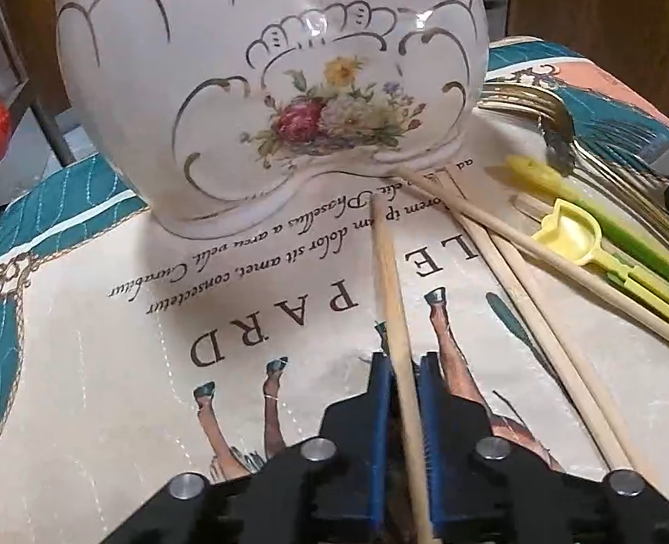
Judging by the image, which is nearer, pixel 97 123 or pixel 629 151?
pixel 97 123

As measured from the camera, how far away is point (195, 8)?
0.10 meters

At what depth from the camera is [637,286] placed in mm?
124

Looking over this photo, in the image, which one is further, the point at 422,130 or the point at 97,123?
the point at 422,130

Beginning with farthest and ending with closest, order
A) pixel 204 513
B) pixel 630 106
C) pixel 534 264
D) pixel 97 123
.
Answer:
pixel 630 106 > pixel 534 264 > pixel 97 123 > pixel 204 513

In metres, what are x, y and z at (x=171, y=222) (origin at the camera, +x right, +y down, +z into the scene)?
(-0.071, -0.021, 0.175)

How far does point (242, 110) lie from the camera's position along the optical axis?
0.424 feet

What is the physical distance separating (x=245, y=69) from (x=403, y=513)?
136 millimetres

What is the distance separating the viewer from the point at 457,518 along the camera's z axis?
6.3 centimetres

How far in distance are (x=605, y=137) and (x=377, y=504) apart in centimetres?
20.8

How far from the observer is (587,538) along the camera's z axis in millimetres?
56

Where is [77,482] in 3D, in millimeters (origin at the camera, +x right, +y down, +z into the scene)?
(-94, 72, 116)

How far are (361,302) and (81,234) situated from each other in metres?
0.15

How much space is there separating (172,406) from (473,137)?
0.589 feet

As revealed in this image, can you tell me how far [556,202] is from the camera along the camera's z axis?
162 mm

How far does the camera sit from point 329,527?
0.07 metres

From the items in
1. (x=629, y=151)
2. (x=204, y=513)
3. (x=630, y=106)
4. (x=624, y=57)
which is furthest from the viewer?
(x=624, y=57)

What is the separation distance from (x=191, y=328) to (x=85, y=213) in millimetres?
109

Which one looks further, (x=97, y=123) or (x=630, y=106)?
(x=630, y=106)

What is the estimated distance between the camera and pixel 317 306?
0.15m

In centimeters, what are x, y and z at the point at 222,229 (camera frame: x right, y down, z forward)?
(-4.7, -1.8, 17.4)

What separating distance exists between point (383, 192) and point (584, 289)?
0.299 feet

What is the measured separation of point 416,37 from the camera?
0.417ft
